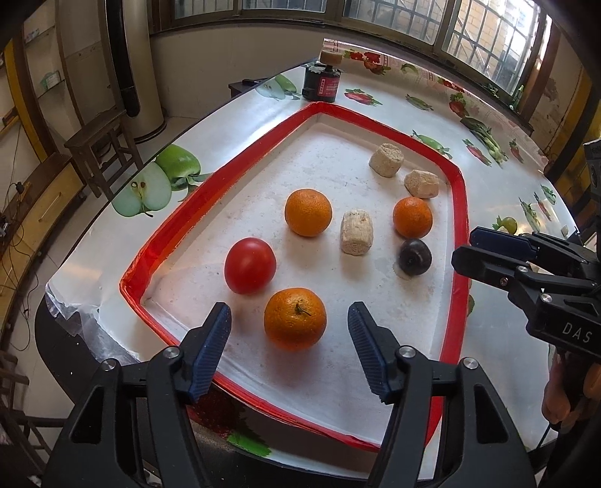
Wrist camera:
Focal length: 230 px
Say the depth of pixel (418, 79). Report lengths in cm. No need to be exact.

It's 43 cm away.

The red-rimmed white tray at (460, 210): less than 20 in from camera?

Yep

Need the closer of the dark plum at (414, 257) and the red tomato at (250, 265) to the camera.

The red tomato is closer.

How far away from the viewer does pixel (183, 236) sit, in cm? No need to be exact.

It's roughly 15 cm from the lens.

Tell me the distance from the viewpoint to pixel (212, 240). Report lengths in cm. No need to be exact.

About 17 cm.

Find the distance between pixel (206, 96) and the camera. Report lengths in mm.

Estimated at 1436 mm.

